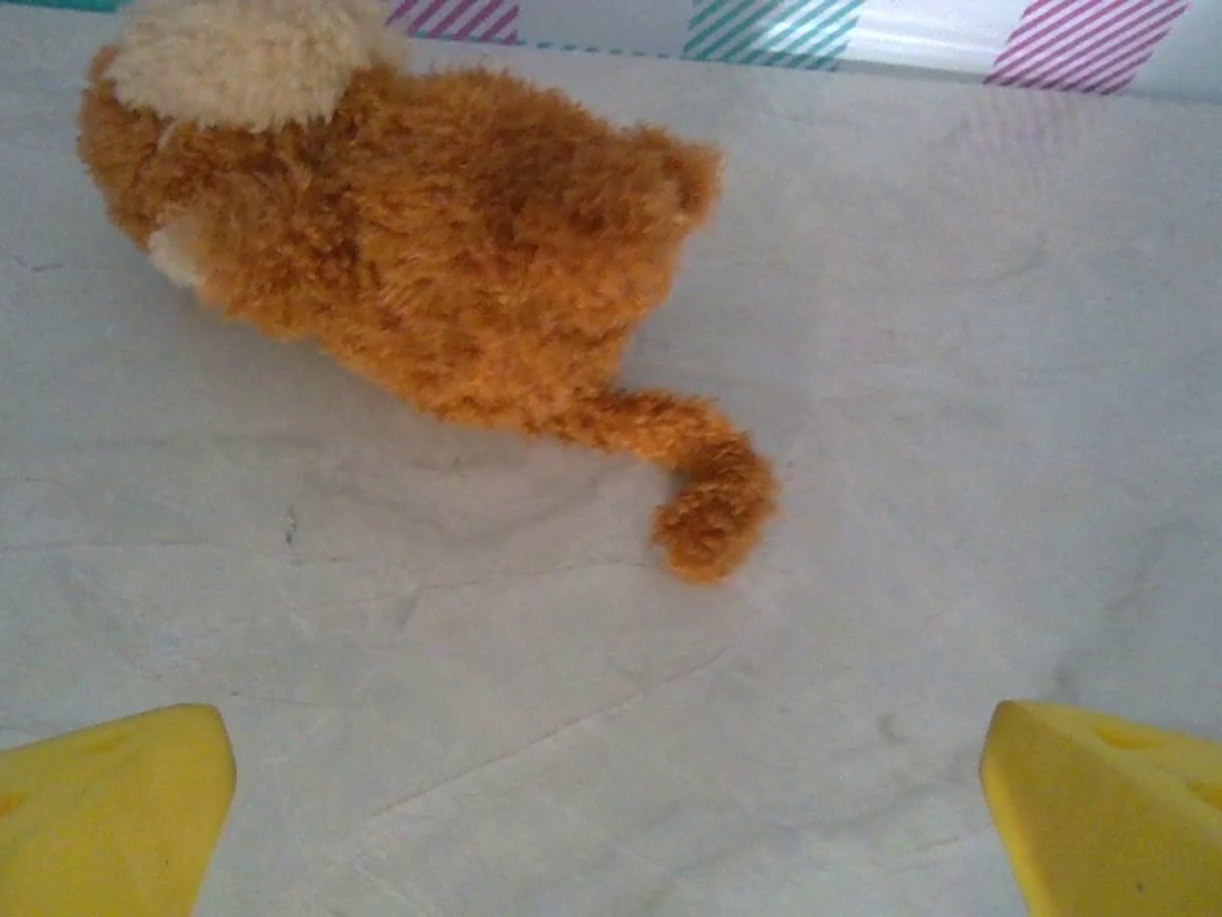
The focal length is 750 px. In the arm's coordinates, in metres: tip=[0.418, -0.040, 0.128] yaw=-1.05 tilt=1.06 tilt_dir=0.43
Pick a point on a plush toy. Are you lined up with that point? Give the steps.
Plush toy: at (440, 249)
Going straight down, the gripper lands at: (533, 857)
Gap right in the picture: about -0.034 m
Gap up in the picture: about 0.121 m
Picture right, in the arm's axes = (cos(yaw), sin(yaw)) = (cos(-1.05), sin(-1.05)) = (0.498, -0.867)
Picture up, in the arm's axes = (-sin(yaw), cos(yaw)) = (0.867, 0.498)
Move = gap right * picture right + gap up * picture up = -0.034 * (0.498, -0.867) + 0.121 * (0.867, 0.498) = (0.088, 0.090) m
Target = tip + move = (0.418, -0.040) + (0.088, 0.090) = (0.506, 0.050) m
Distance to move = sqrt(0.088^2 + 0.090^2) = 0.126 m
Lined up (within 0.02 m)? 0.126 >= 0.02, so no
